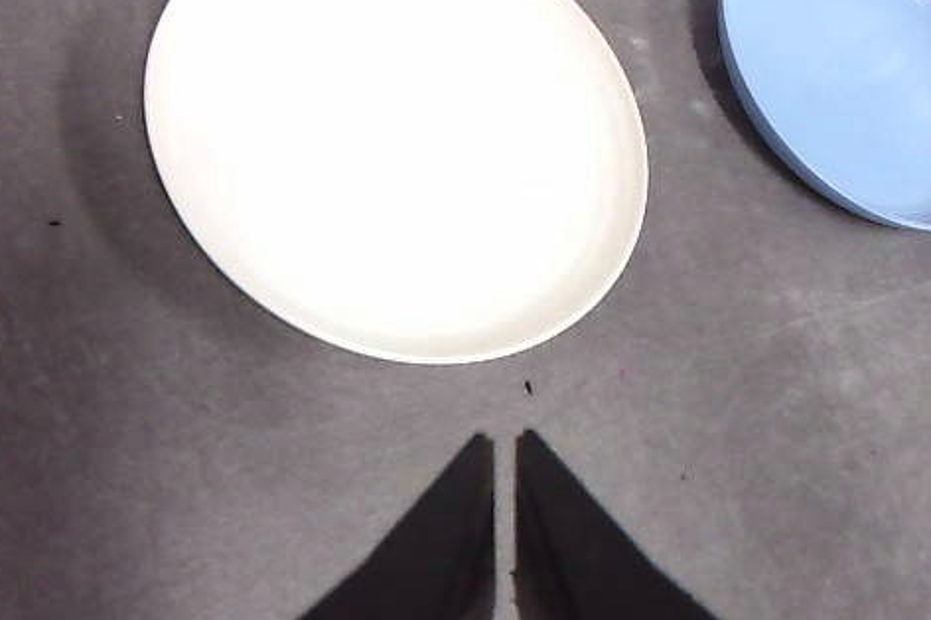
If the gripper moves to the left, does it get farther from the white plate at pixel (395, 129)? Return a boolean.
False
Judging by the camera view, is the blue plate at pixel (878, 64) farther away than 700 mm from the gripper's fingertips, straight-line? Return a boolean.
False
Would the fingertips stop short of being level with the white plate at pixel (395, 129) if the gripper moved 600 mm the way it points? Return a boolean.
False
